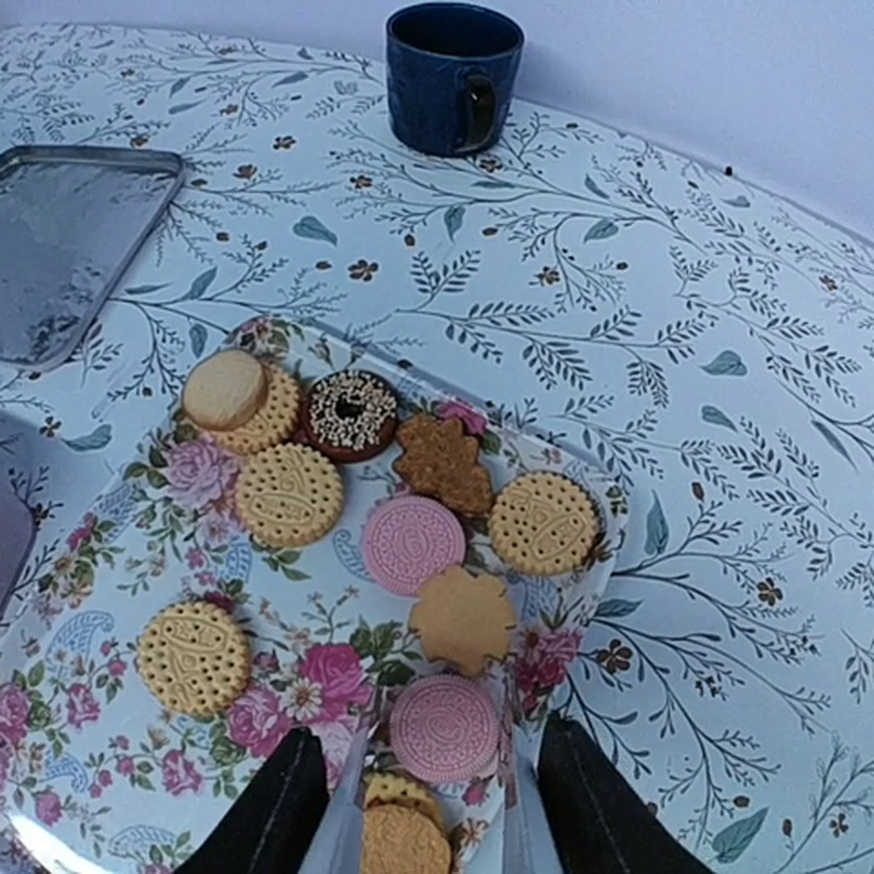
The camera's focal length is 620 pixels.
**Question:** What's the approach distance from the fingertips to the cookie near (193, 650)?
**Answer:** About 106 millimeters along the axis.

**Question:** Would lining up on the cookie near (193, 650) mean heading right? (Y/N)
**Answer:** N

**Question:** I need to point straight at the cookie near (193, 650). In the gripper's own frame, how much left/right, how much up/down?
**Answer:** Shift 93 millimeters to the left and 88 millimeters down.

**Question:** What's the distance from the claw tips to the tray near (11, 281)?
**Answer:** Around 384 millimeters, I'd say.

